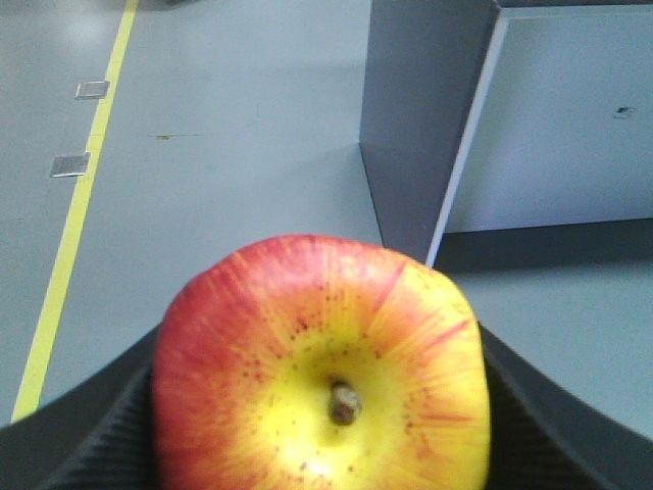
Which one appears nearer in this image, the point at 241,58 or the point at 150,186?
the point at 150,186

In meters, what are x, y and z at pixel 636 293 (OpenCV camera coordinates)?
(0.892, 0.186, 1.460)

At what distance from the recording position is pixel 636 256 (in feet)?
5.068

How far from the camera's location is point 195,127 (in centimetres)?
191.9

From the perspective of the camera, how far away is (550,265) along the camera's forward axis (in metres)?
1.519

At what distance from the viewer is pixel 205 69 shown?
7.085ft

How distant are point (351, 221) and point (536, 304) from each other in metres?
0.598

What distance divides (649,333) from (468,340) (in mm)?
1560

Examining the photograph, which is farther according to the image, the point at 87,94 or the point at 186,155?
the point at 87,94

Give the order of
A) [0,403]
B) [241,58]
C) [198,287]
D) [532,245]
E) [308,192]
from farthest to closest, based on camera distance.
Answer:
[241,58]
[308,192]
[532,245]
[0,403]
[198,287]

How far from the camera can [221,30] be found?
2365 millimetres

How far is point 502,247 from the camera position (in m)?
1.561

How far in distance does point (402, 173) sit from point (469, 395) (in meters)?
1.211

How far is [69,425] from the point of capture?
3.25 inches

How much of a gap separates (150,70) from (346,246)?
2279mm

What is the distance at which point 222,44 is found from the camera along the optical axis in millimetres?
2289

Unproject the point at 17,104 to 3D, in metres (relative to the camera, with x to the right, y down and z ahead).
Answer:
(-1.204, -0.487, 1.989)

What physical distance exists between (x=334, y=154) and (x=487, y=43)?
1079 millimetres

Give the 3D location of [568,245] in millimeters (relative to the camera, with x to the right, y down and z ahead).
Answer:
(751, 52, 1567)

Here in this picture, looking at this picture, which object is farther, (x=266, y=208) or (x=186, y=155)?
(x=186, y=155)

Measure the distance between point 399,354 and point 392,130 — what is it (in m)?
1.298

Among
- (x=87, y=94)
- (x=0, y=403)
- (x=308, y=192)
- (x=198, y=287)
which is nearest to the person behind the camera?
(x=198, y=287)

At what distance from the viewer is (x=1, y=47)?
2.250 m
